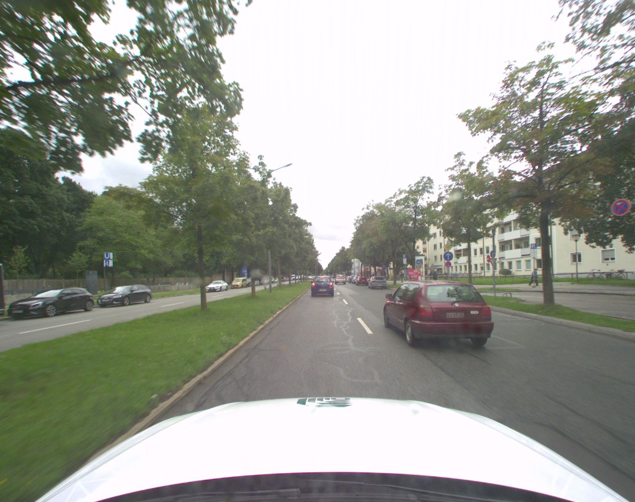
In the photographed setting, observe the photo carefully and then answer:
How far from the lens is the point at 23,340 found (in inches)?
345

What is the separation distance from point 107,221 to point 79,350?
45.5m

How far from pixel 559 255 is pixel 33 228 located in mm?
62917

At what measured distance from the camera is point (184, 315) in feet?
36.8

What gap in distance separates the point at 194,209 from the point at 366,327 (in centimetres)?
612

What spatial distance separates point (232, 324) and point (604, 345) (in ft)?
28.0

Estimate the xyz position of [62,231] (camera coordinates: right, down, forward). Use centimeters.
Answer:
(-3499, -245, 4507)

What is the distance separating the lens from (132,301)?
2295 cm

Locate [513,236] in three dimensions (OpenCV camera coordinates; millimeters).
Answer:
(30220, -2207, 50393)

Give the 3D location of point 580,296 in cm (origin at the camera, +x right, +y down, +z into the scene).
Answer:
(1549, 268, 1905)

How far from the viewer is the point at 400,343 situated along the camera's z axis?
6.93 m

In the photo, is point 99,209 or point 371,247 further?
point 99,209

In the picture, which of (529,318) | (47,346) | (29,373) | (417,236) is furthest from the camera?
(417,236)

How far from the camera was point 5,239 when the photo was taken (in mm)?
44019

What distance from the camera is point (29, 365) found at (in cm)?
444

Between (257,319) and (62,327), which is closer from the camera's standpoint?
(257,319)

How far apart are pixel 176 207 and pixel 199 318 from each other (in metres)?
3.62

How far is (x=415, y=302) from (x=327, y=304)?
1070 cm

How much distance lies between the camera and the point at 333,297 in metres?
22.4

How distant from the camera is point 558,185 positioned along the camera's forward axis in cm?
1242

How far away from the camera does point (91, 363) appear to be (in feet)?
15.7

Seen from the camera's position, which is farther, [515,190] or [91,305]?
[91,305]

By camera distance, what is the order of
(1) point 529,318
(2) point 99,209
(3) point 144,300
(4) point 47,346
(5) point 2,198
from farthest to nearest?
(2) point 99,209 > (5) point 2,198 > (3) point 144,300 > (1) point 529,318 > (4) point 47,346
